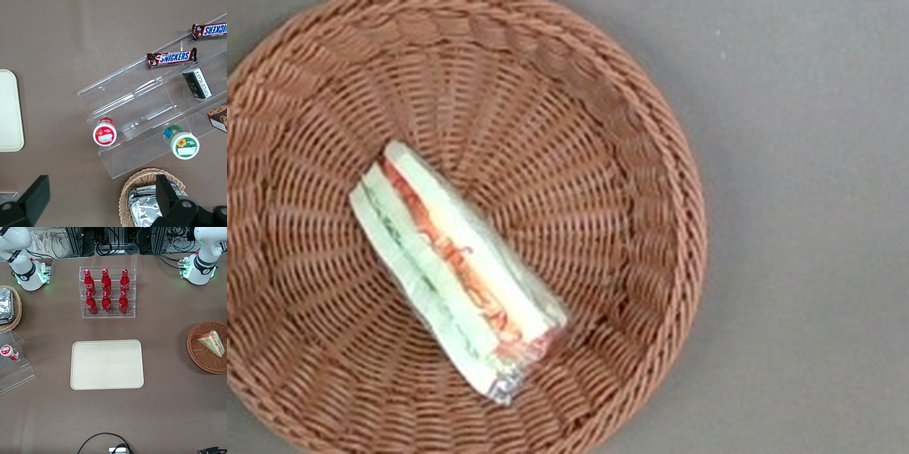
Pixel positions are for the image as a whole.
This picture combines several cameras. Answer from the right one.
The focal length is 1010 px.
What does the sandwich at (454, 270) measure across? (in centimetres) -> 5.7 cm
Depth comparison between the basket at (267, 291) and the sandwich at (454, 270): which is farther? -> the basket
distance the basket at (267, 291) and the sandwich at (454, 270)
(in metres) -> 0.142 m
